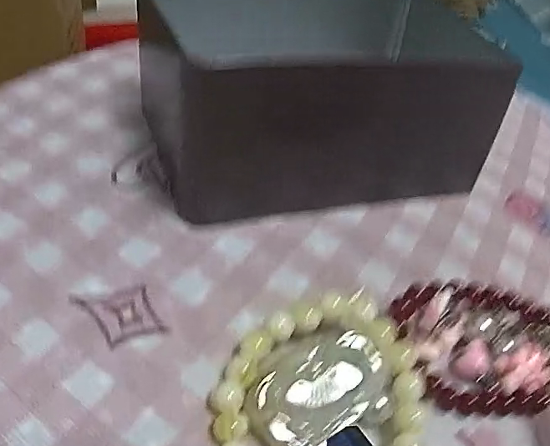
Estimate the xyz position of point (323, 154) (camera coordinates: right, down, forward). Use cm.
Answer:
(1.8, -2.5, 18.8)

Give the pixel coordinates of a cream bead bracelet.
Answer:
(236, 399)

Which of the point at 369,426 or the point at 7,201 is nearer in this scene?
the point at 369,426

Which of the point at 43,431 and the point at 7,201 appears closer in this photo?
the point at 43,431

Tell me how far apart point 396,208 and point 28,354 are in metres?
0.158

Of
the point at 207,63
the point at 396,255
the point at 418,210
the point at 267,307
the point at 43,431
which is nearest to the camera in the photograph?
the point at 43,431

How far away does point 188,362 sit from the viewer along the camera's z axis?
0.501ft

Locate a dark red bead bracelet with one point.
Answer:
[424,378]

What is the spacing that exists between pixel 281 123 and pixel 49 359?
0.107m

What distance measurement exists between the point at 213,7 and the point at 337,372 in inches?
5.25

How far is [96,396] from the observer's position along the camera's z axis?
139mm

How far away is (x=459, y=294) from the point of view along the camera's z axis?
175mm

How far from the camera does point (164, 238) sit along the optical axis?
18.7 centimetres

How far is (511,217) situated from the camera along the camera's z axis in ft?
0.768

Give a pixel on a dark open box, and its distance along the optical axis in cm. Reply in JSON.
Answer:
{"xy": [307, 107], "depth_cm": 17.0}

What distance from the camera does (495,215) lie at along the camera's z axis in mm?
232

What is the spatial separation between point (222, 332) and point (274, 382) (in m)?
0.027

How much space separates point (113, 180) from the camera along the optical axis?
20.5 cm

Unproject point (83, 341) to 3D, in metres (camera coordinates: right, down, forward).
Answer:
(-0.059, 0.037, 0.150)

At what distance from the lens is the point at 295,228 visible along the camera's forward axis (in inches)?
7.94
